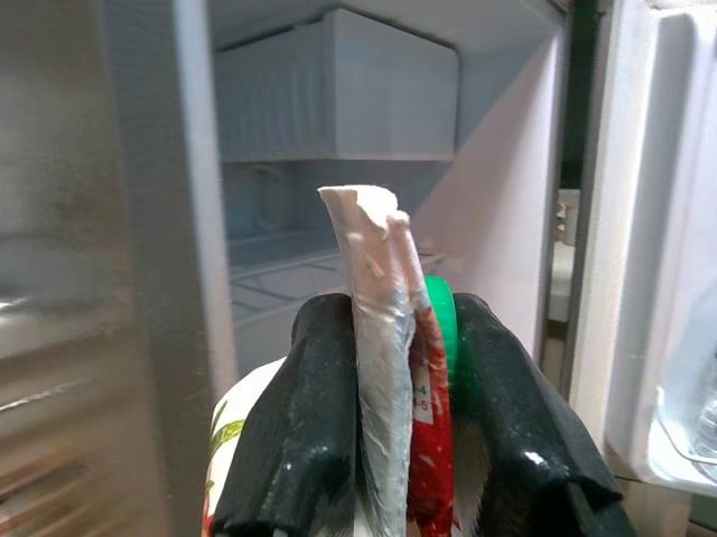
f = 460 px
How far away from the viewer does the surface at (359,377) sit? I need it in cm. 6.7 cm
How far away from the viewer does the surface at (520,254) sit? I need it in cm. 46.6 cm
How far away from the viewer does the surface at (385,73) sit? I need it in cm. 39.8 cm
